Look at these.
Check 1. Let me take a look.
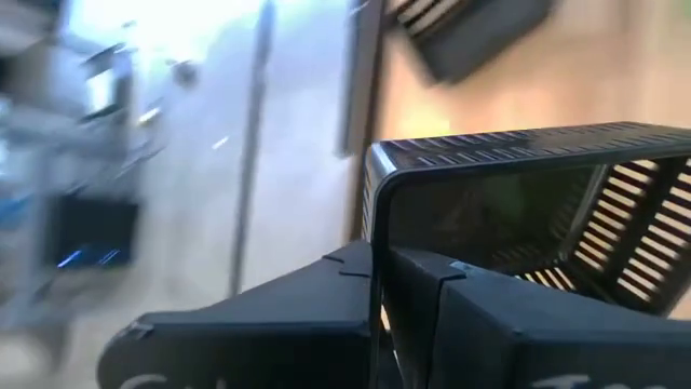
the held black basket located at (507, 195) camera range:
0.16 metres
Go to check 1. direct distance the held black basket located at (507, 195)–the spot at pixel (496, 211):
0.01 metres
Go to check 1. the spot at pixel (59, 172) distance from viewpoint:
2.40 metres
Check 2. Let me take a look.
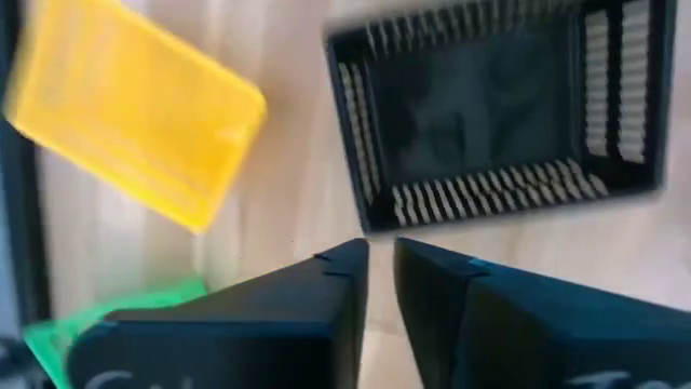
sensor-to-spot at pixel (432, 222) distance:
0.26 metres
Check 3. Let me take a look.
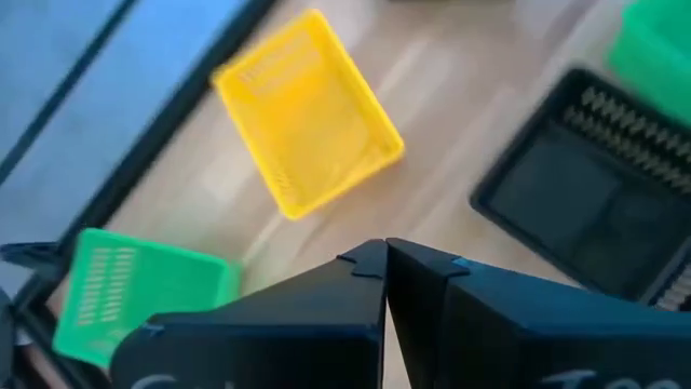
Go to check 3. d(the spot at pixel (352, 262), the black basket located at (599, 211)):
0.27 metres
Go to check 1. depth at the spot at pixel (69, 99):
2.88 metres
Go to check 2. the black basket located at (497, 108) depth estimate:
0.24 metres
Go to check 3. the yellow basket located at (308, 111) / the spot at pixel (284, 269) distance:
0.16 metres
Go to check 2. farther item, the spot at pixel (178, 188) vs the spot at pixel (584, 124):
The spot at pixel (178, 188)
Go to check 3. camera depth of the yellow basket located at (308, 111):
0.35 metres
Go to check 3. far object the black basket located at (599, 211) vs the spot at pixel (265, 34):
The spot at pixel (265, 34)
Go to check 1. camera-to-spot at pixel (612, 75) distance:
0.32 metres
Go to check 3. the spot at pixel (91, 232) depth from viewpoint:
0.32 metres
